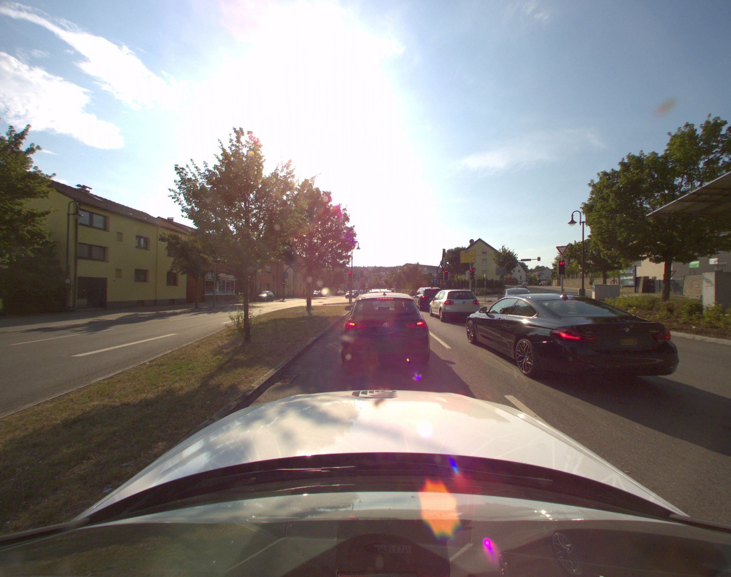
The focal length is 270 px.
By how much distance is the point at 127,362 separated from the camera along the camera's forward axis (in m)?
5.68

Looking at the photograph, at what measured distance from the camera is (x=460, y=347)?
7031mm

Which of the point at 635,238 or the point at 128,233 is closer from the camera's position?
the point at 635,238

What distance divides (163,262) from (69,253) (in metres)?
7.82

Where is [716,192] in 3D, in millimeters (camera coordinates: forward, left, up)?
(9037, -11434, 3067)

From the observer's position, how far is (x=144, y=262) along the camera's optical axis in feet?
75.3

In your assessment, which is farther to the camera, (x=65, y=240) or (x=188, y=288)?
(x=188, y=288)

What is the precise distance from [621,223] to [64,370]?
1896 centimetres

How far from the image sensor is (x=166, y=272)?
25.5m

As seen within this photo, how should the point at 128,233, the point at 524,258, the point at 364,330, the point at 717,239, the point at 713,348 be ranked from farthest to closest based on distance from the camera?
the point at 524,258 > the point at 128,233 > the point at 717,239 > the point at 713,348 > the point at 364,330

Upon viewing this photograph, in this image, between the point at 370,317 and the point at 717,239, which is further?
the point at 717,239

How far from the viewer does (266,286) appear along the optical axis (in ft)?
159

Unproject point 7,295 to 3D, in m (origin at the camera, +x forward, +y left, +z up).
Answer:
(14.42, 19.12, -0.45)

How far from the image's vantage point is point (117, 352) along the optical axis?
6774 millimetres

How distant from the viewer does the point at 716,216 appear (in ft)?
33.2

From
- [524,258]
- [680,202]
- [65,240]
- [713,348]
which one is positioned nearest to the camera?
[713,348]

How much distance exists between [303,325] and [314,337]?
2953mm

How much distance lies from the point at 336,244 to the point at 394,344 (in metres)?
12.0

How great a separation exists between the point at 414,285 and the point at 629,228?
53.5 metres

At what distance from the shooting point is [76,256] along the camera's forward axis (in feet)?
57.7

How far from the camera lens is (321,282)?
75.9 metres

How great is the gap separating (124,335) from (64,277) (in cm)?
1273

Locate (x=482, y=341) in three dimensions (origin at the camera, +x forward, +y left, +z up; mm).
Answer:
(7272, -2968, -1427)
